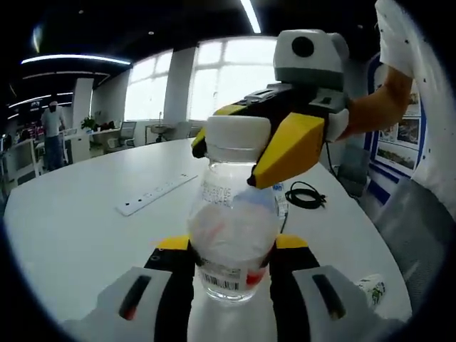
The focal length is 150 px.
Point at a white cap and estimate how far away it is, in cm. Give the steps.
Location: (232, 137)
Edges: (205, 138), (268, 138)
Size in the image = 268 - 205 = 63 px
Real size ≈ 3.1 cm
Depth = focal length · real size / size in the image = 150 · 3.1 / 63 = 7.4 cm
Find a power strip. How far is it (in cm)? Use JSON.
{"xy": [157, 194], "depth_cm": 34.3}
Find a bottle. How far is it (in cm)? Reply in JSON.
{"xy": [232, 228], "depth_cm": 7.1}
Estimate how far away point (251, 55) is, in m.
2.128
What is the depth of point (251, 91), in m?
2.337
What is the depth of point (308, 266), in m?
0.060
